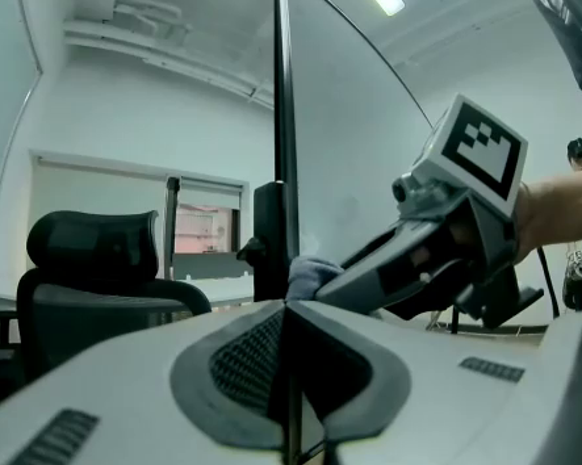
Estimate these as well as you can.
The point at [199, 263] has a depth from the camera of 167.3cm.
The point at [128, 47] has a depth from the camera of 94.6cm.
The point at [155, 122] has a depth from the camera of 142.6cm.
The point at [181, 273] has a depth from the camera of 158.9cm.
